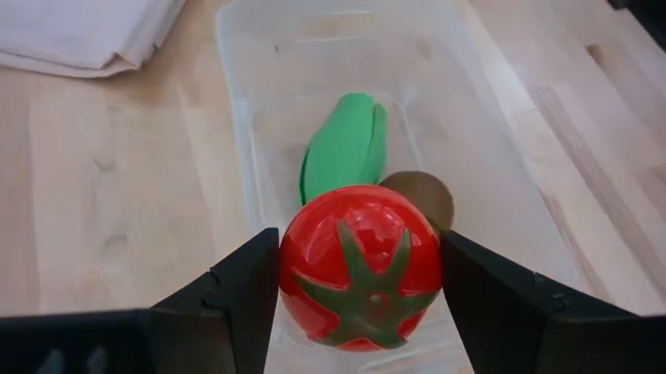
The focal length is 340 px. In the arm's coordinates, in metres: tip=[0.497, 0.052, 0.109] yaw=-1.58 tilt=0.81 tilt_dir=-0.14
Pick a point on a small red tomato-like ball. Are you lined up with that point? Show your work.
Small red tomato-like ball: pixel (359, 247)
Spot straight below the gripper: (366, 249)
Gap right in the image ~ -0.005 m
Gap up in the image ~ -0.004 m
Image right, in the arm's axes = (cos(yaw), sin(yaw)) = (cos(-1.58), sin(-1.58)) = (-0.009, -1.000)
Image up, in the arm's axes = (-sin(yaw), cos(yaw)) = (1.000, -0.009)
Move = gap right * image right + gap up * image up = -0.005 * (-0.009, -1.000) + (-0.004) * (1.000, -0.009) = (-0.004, 0.005) m
Target = tip + move = (0.497, 0.052) + (-0.004, 0.005) = (0.493, 0.057) m
Length of the move = sqrt((-0.004)**2 + 0.005**2) = 0.006 m
Lined up (within 0.02 m)? 0.006 < 0.02, so yes
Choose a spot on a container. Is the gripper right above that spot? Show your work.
Container: pixel (310, 50)
Spot straight below the gripper: (366, 249)
Gap right in the image ~ -0.018 m
Gap up in the image ~ 0.197 m
Image right, in the arm's axes = (cos(yaw), sin(yaw)) = (cos(-1.58), sin(-1.58)) = (-0.009, -1.000)
Image up, in the arm's axes = (-sin(yaw), cos(yaw)) = (1.000, -0.009)
Move = gap right * image right + gap up * image up = -0.018 * (-0.009, -1.000) + 0.197 * (1.000, -0.009) = (0.197, 0.016) m
Target = tip + move = (0.497, 0.052) + (0.197, 0.016) = (0.694, 0.068) m
Length of the move = sqrt(0.197**2 + 0.016**2) = 0.198 m
Lined up (within 0.02 m)? 0.198 >= 0.02, so no
